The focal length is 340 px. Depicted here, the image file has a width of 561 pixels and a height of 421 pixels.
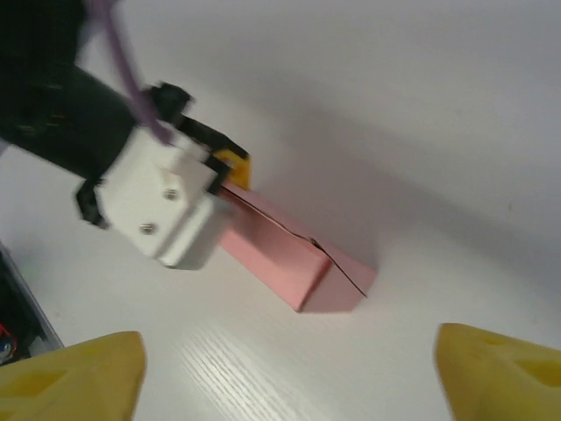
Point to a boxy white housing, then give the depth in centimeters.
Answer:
(166, 206), 16.0 centimeters

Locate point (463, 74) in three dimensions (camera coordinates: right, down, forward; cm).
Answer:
(16.6, -12.5, 31.1)

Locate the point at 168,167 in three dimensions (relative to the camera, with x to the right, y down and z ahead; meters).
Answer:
(-0.053, -0.020, 0.158)

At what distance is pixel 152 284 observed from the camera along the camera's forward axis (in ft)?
1.228

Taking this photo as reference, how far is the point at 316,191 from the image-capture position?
33.2 centimetres

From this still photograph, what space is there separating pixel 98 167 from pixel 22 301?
0.392 m

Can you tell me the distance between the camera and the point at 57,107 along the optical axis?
0.154 m

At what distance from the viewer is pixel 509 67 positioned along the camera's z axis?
0.296 metres

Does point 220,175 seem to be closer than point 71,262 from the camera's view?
Yes

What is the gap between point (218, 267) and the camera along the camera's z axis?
0.348 m

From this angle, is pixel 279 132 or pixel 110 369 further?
pixel 279 132

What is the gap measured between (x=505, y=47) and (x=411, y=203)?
16.6cm

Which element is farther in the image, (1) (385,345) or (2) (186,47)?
(2) (186,47)

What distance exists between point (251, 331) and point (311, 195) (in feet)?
0.454

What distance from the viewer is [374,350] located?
26.5 centimetres

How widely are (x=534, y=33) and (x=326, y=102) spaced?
0.190 m

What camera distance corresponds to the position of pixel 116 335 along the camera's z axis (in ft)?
0.281

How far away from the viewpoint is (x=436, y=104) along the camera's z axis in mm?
312
